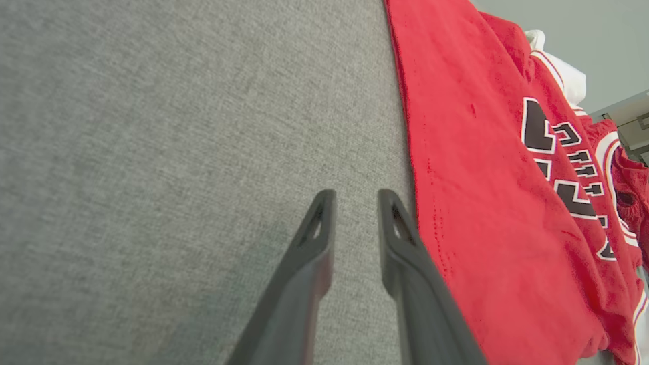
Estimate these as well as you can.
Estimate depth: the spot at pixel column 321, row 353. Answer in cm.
11.9

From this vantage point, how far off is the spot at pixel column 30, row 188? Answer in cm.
8.3

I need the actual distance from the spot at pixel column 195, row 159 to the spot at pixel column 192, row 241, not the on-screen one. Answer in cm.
2.5

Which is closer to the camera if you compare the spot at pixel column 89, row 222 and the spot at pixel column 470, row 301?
spot at pixel column 89, row 222

